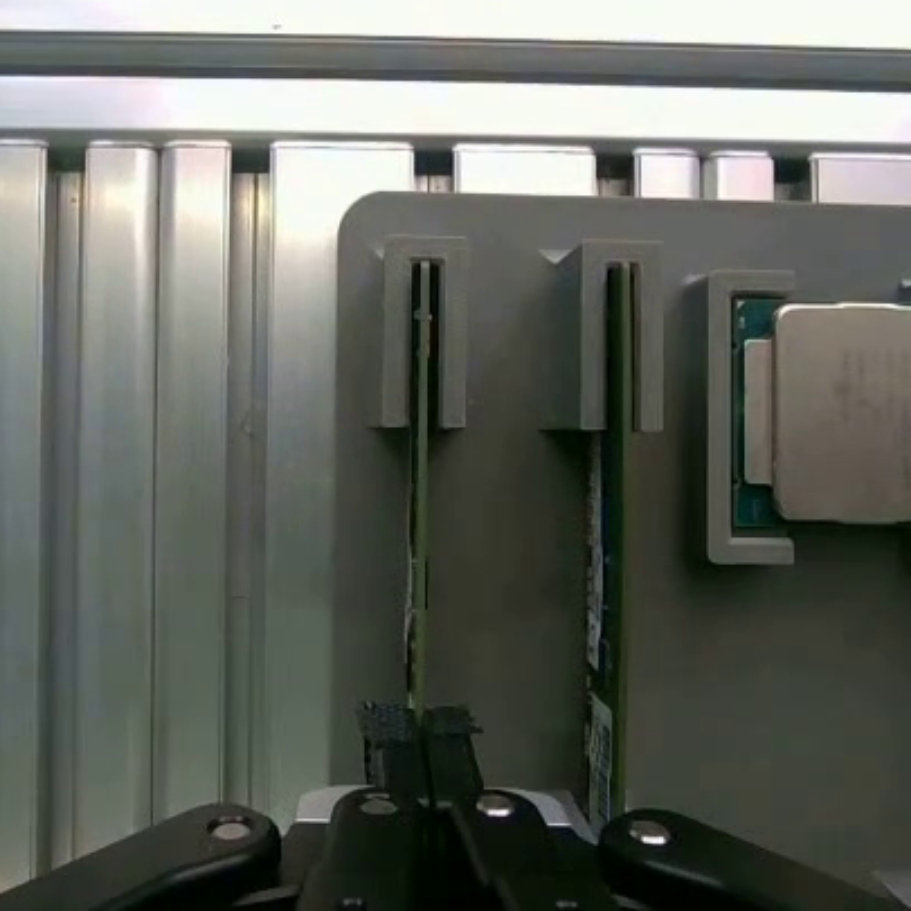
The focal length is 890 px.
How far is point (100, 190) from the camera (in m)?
0.19
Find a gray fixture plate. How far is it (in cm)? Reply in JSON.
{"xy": [522, 599], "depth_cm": 18.2}
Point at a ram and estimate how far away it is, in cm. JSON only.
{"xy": [419, 507], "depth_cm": 16.0}
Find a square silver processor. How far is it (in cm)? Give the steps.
Location: (869, 415)
Edge pixels: (869, 304), (869, 522)
Apparent size = 522 − 304 = 218 px
True size ≈ 4.3 cm
Depth = focal length × true size ÷ apparent size = 890 × 4.3 ÷ 218 = 17.6 cm
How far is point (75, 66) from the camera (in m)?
0.20
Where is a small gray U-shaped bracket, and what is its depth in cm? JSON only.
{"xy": [421, 336], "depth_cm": 16.2}
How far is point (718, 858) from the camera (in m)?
0.10
